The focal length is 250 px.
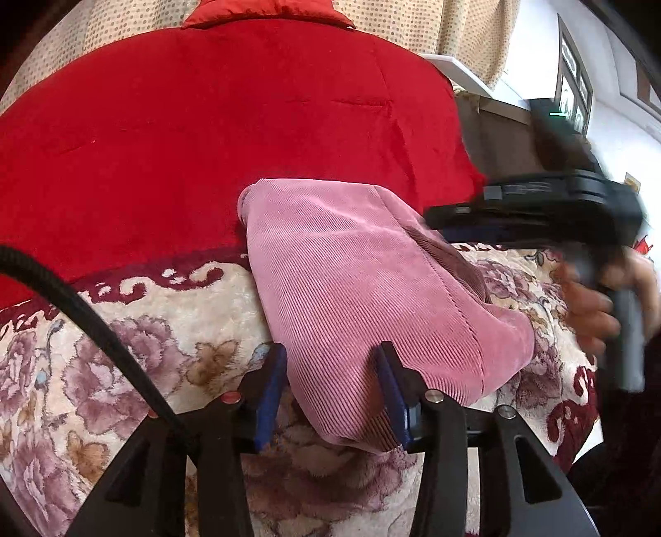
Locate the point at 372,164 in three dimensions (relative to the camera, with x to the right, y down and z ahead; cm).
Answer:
(7.9, -21.9, 42.5)

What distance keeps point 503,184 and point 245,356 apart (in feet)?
0.72

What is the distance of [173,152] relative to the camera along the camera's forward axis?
0.31 meters

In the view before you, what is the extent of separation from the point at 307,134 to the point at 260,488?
1.541ft

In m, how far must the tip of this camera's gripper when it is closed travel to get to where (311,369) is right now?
0.01

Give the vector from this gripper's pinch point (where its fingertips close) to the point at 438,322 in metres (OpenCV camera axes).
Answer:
(0.062, -0.013, 0.002)

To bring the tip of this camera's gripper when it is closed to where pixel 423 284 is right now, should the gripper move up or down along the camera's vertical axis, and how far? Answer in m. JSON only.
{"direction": "up", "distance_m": 0.034}

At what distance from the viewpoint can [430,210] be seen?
177mm

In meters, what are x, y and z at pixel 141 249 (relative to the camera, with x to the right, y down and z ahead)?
(-0.279, -0.051, 0.298)

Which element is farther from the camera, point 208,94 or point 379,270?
point 208,94

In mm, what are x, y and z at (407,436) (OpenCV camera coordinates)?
(23, 46, 64)

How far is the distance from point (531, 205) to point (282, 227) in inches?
7.34

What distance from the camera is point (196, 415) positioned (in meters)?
0.07

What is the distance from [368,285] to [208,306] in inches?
6.58

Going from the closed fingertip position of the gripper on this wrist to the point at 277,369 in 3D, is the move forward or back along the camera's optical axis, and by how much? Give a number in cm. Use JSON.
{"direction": "back", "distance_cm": 3.2}

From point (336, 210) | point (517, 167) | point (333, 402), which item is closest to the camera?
point (333, 402)

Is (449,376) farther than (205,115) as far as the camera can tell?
No

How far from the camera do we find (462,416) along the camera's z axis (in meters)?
0.06

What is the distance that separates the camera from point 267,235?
0.693 ft

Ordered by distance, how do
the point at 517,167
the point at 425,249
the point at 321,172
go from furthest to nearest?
1. the point at 517,167
2. the point at 321,172
3. the point at 425,249

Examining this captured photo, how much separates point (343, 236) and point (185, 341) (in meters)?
0.17

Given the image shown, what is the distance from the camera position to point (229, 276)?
0.877 ft

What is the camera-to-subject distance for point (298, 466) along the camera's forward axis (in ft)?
0.42

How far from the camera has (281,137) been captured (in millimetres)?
369

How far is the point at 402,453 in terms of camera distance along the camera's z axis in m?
0.14

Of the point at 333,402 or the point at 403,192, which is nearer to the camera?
the point at 333,402

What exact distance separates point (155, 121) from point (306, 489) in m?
0.51
